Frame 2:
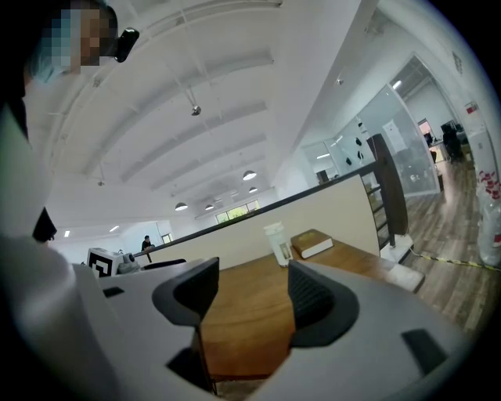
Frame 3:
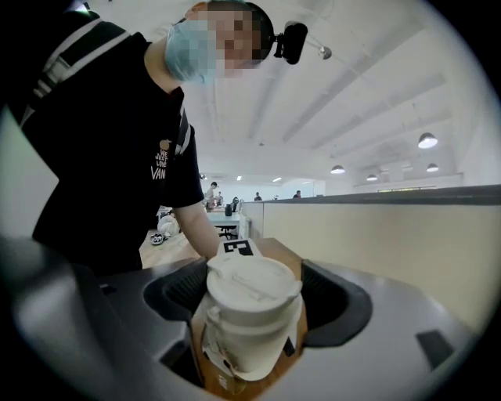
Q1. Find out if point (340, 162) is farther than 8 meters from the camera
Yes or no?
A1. no

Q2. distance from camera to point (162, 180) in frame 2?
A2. 4.10 meters

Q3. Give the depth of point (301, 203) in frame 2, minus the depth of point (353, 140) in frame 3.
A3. -2.64 meters

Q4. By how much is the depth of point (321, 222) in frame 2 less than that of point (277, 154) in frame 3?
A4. 4.04 meters

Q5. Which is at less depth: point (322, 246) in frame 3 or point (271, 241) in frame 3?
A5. point (322, 246) in frame 3

